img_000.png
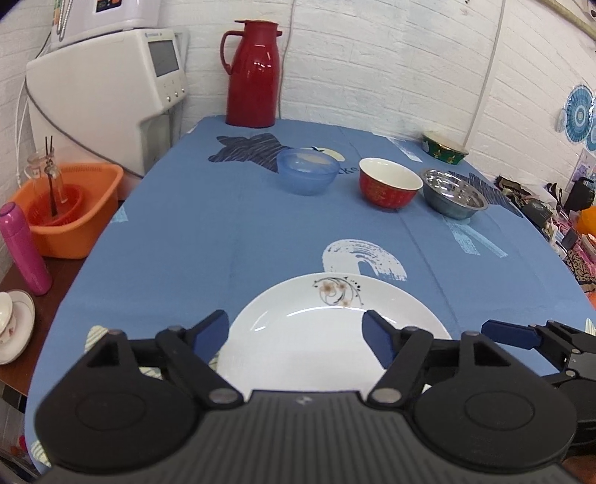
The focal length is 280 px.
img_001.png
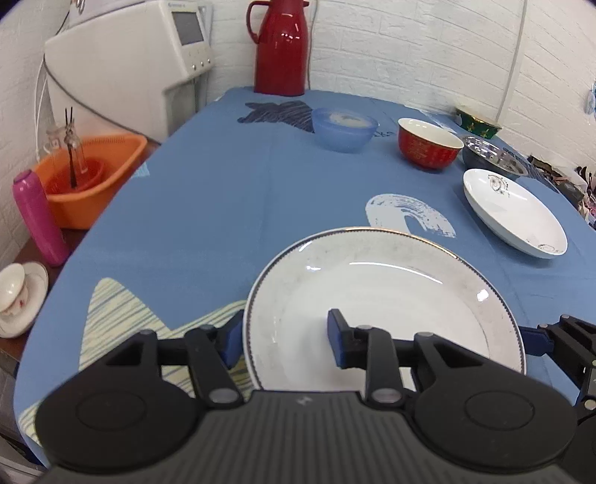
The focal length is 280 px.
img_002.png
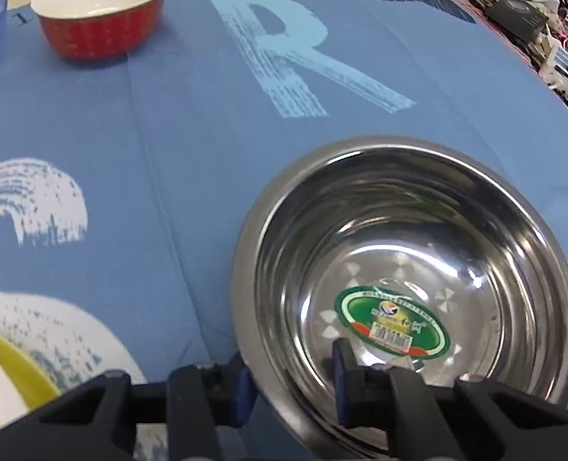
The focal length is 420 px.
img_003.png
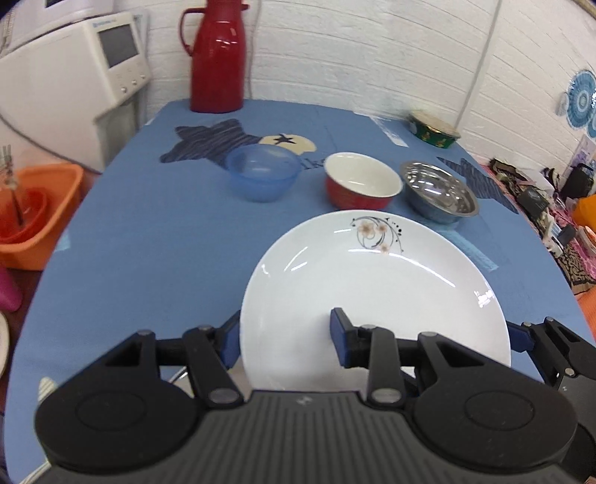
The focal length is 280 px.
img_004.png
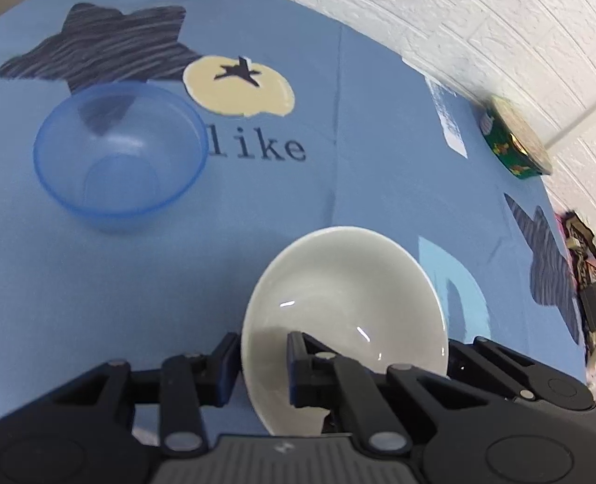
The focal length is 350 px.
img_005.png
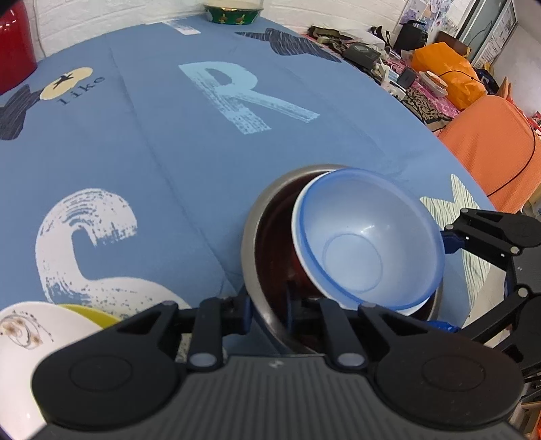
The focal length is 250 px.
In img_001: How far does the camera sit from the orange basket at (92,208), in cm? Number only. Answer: 40.6
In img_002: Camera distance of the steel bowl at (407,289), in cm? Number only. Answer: 18.2
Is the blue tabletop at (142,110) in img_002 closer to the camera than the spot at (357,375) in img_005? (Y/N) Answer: N
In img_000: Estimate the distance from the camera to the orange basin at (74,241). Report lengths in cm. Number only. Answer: 40.5
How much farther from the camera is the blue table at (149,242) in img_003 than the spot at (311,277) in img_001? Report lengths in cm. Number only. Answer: 9.5
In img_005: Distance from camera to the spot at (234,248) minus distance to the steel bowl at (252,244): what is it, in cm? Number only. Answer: 4.4
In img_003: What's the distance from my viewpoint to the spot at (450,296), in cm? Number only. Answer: 18.1
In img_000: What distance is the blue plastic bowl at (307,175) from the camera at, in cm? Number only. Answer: 38.2
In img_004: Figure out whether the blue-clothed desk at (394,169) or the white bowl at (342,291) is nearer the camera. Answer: white bowl
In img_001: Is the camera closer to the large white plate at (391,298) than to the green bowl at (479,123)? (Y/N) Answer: Y
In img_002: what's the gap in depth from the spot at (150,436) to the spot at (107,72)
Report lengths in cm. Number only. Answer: 11.8
